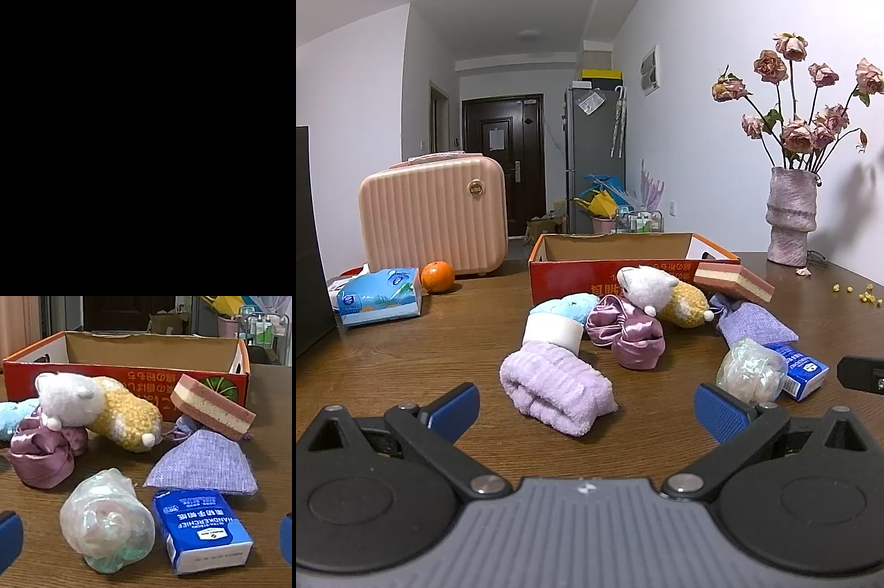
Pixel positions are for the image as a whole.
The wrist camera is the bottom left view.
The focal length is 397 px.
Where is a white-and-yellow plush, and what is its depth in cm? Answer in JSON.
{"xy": [99, 406], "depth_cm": 38.5}
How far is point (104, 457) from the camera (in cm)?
41.8
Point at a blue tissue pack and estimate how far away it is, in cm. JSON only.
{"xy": [205, 531], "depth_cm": 26.5}
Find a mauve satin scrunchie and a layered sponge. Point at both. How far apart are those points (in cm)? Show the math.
Mauve satin scrunchie: pixel (43, 454), depth: about 34.7 cm
Layered sponge: pixel (213, 406), depth: about 37.0 cm
Offset in the image plane: about 16.1 cm
Depth offset = 37.0 - 34.7 = 2.3 cm
Straight-line distance = sqrt(offset in the image plane^2 + depth offset^2) = sqrt(16.1^2 + 2.3^2) = 16.3 cm
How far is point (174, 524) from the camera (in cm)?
27.4
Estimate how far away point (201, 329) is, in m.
3.240
